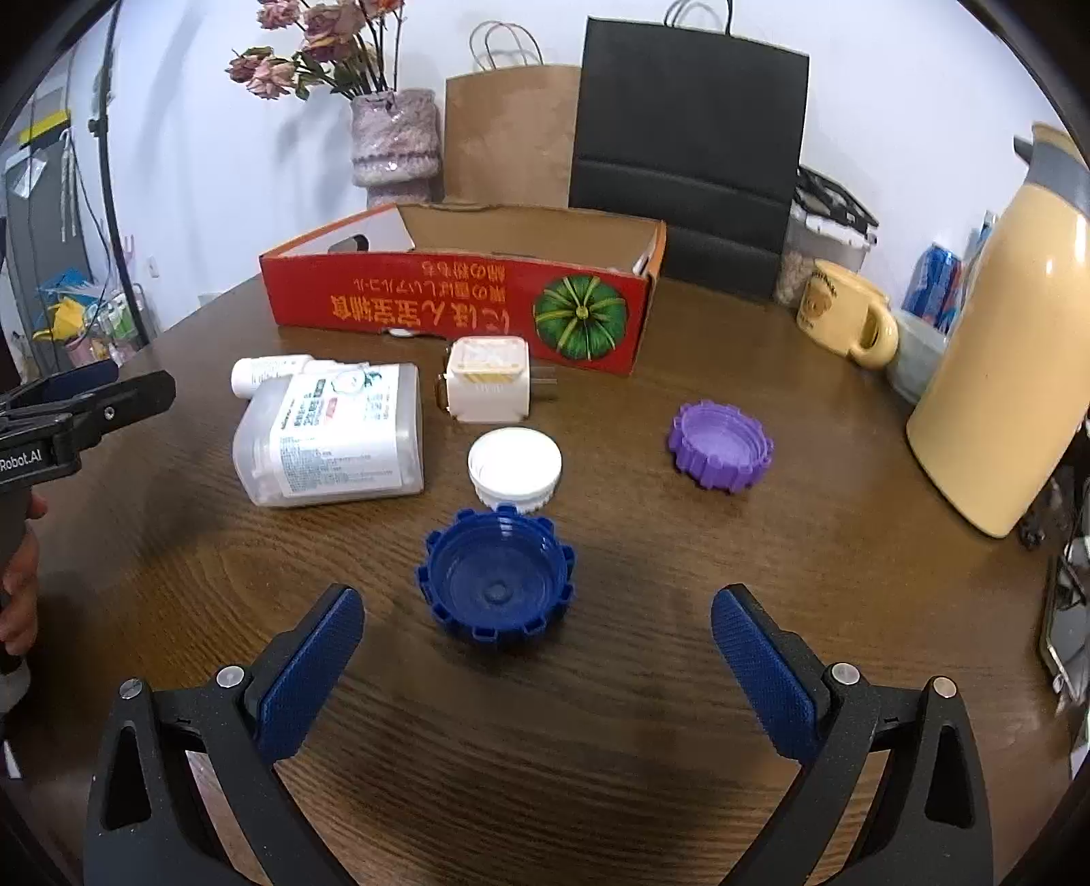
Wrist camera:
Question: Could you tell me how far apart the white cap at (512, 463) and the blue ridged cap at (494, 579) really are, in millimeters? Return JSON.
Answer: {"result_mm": 53}

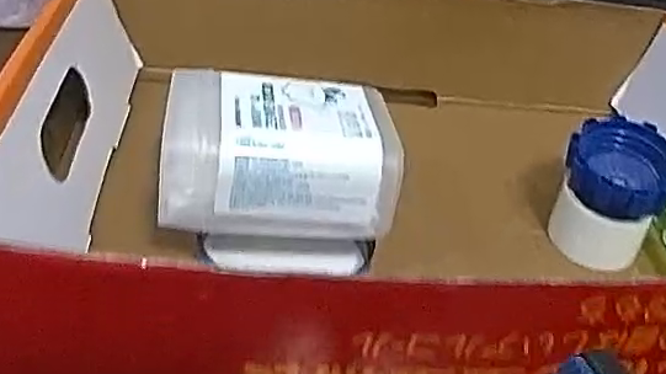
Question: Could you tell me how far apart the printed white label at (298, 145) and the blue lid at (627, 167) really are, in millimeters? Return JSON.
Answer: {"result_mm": 147}

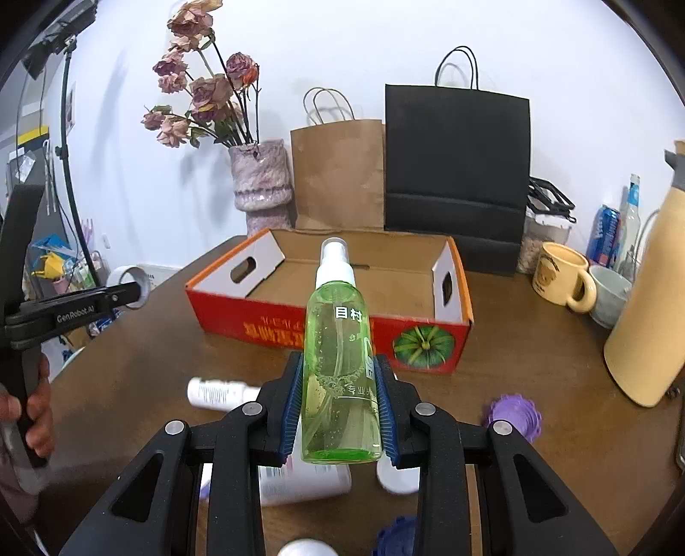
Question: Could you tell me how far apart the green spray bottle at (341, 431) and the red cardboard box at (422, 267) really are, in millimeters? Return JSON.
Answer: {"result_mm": 383}

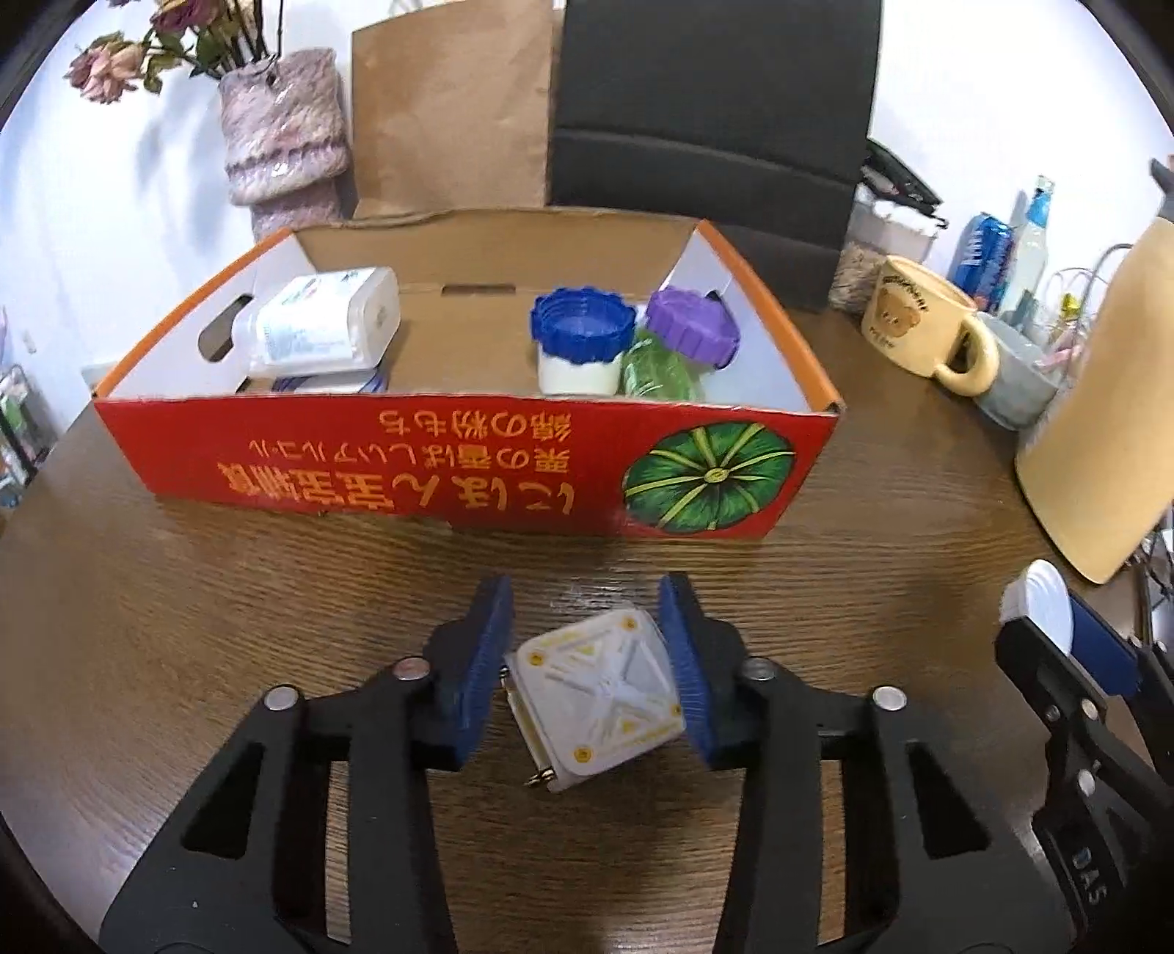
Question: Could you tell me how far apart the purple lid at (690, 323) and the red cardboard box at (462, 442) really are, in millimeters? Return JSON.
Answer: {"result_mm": 125}

